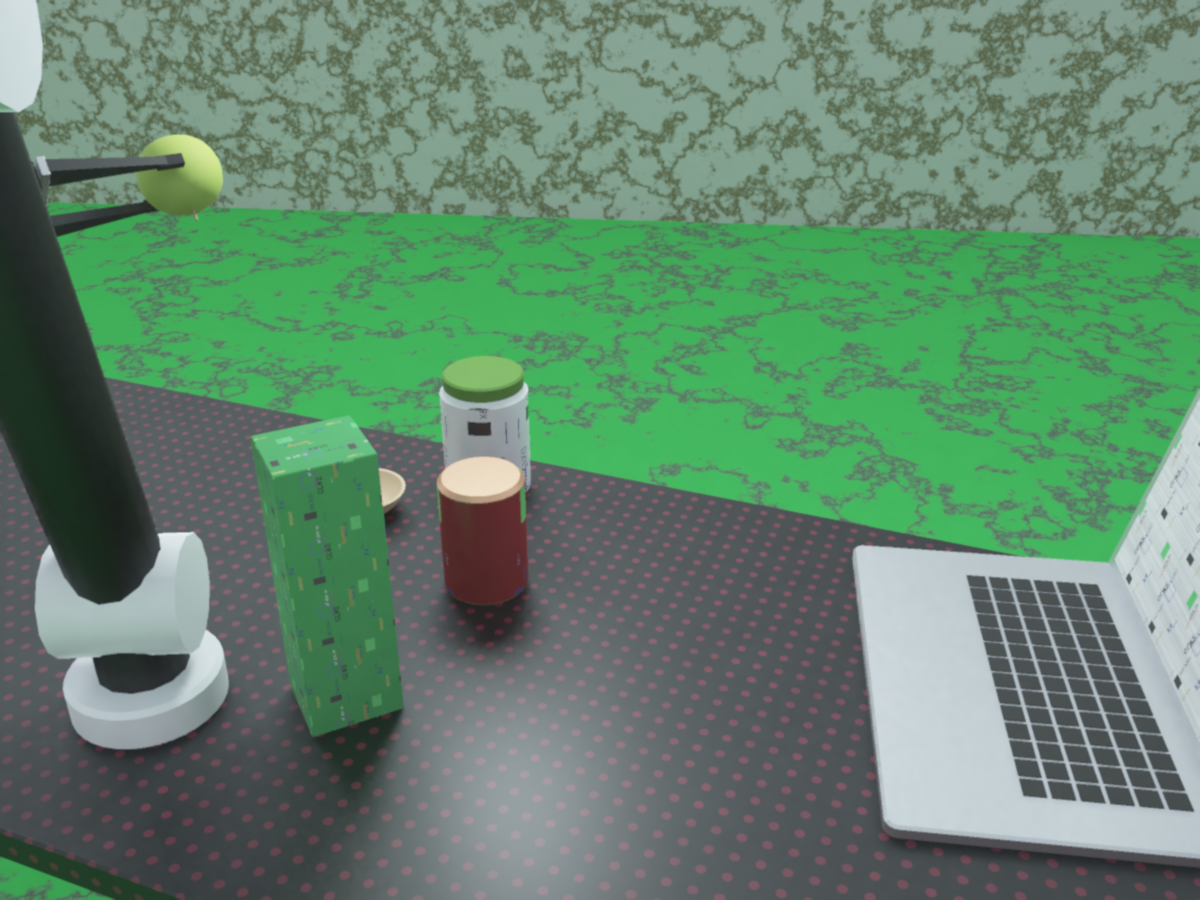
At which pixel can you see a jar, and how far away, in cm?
(485,412), 108.5 cm

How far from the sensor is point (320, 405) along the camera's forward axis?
9.442 feet

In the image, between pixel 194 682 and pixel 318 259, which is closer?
pixel 194 682

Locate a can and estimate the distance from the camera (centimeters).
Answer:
(483,530), 95.7 centimeters

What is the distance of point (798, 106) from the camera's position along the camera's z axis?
3951mm

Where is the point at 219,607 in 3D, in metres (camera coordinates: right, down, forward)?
(-0.327, 0.135, 0.996)

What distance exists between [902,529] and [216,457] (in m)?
1.55

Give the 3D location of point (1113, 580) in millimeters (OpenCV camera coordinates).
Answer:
(449, 114, 1011)

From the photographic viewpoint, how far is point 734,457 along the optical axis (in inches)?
104.19

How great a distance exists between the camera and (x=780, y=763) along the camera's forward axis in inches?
32.76

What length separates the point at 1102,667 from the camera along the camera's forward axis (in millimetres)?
906

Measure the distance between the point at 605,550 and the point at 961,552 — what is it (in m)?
0.33

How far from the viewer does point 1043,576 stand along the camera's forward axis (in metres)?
1.02

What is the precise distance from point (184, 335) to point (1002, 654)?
282.1 centimetres

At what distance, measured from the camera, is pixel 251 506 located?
1141mm

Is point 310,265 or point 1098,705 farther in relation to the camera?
point 310,265

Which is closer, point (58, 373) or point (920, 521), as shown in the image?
point (58, 373)

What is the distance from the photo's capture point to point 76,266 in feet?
12.35

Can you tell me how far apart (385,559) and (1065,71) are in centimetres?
368.5
